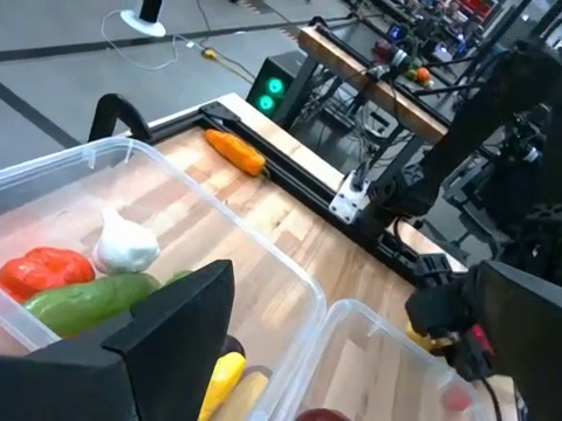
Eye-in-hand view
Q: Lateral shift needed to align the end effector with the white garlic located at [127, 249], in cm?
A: left by 19.3 centimeters
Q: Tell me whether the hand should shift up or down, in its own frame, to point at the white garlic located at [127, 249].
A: down
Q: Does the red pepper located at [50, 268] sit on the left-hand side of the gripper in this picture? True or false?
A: true
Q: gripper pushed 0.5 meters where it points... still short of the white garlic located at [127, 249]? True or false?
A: false
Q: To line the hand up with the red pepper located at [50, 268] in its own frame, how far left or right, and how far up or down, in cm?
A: left by 23.8 centimeters and down by 9.3 centimeters
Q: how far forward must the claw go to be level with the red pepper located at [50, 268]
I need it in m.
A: around 0.179 meters
